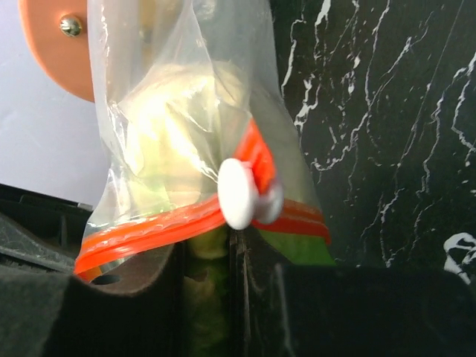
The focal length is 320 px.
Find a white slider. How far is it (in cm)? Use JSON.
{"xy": [245, 206], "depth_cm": 9.3}
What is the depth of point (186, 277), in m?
0.111
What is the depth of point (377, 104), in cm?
25.9
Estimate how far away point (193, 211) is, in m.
0.110
